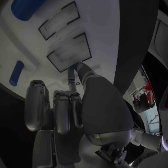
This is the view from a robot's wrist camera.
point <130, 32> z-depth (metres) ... 0.087
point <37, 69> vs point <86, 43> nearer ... point <86, 43>
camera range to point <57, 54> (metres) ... 0.086
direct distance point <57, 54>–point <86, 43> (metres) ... 0.046
